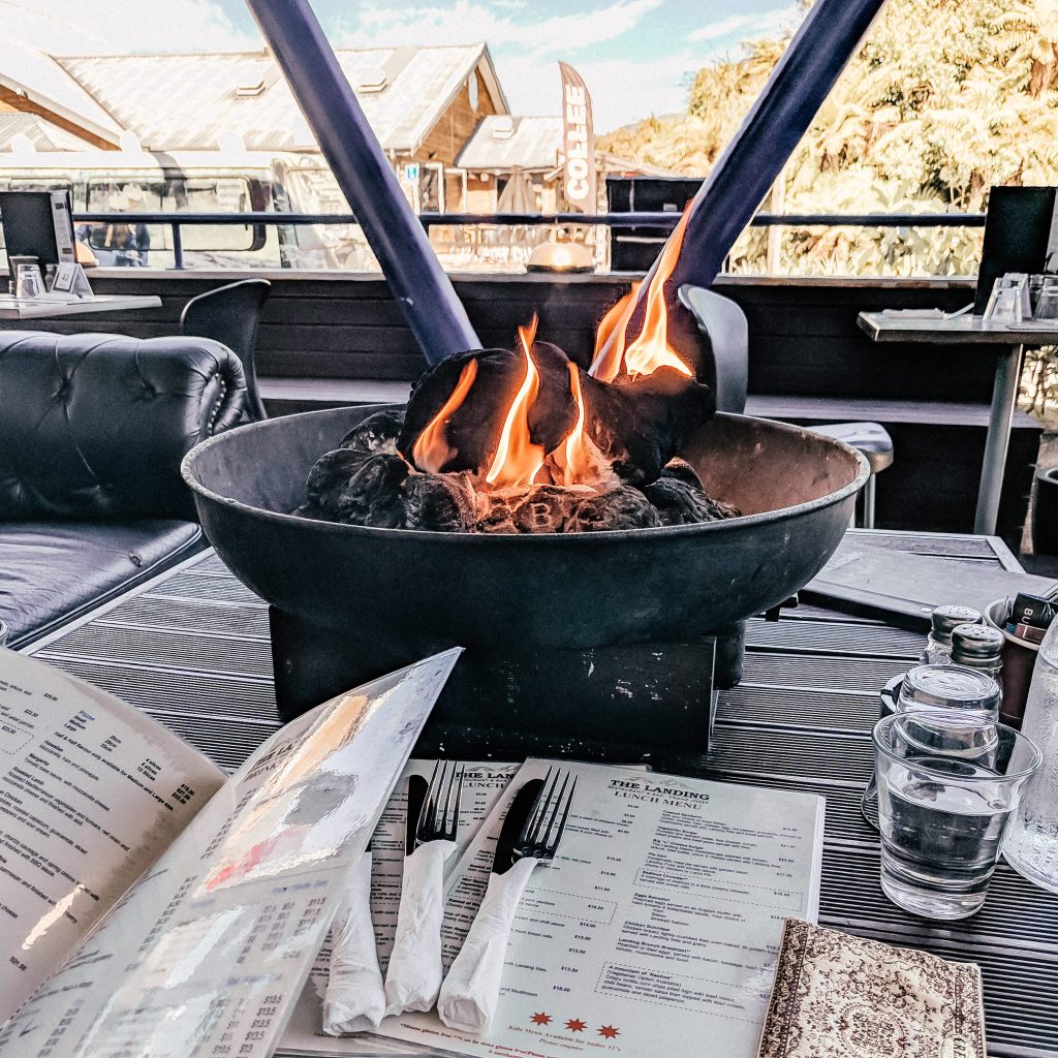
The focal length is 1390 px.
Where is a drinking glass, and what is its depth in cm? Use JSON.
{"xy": [945, 806], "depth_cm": 60.3}
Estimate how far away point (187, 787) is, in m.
0.621
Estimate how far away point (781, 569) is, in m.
0.683
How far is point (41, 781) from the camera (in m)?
0.587
